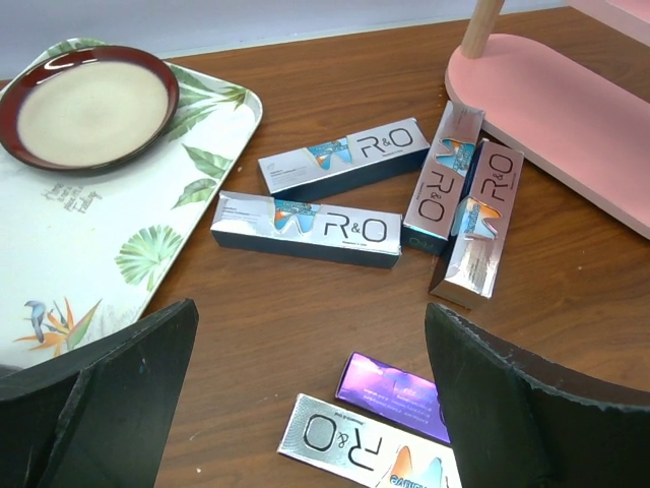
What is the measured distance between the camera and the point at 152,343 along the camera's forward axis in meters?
0.110

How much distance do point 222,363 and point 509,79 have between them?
1.599 feet

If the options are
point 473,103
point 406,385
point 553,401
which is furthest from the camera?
point 473,103

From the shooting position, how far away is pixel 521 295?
0.411 metres

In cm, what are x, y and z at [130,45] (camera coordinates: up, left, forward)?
(28.2, 28.0, 54.6)

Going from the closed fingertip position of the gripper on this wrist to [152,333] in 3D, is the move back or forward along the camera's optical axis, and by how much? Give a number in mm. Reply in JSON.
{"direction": "back", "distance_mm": 38}

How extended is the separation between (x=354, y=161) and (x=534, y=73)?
294 millimetres

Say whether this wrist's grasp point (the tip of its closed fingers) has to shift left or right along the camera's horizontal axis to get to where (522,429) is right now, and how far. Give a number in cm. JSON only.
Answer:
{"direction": "right", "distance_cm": 4.5}

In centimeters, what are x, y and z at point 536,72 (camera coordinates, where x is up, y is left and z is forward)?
(23.2, -27.2, 52.0)

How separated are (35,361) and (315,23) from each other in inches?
21.48

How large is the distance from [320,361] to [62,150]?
37.1cm

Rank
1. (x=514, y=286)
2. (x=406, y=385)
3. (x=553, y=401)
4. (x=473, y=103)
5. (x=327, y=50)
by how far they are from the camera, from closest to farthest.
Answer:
(x=553, y=401)
(x=406, y=385)
(x=514, y=286)
(x=473, y=103)
(x=327, y=50)

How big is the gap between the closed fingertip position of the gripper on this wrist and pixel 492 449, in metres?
0.077

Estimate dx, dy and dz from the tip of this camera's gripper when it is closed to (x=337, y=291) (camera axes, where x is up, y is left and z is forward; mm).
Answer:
(-20, -15, 255)

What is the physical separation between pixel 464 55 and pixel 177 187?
40.6 cm

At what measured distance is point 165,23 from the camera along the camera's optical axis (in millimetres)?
533

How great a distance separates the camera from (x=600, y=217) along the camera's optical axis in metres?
0.458

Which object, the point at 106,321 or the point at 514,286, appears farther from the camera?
the point at 514,286

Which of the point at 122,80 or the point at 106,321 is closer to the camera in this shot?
the point at 106,321

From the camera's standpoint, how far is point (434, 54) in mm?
567

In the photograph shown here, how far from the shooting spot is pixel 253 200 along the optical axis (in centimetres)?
39.7

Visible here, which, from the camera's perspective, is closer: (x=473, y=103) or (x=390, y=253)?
(x=390, y=253)

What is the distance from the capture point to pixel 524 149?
0.468 m

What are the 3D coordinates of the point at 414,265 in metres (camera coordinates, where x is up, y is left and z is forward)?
(-0.020, -0.088, 0.419)

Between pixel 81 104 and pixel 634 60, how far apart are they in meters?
0.766

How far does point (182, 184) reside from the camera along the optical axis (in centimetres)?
44.2

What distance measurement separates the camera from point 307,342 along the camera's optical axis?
0.379 m
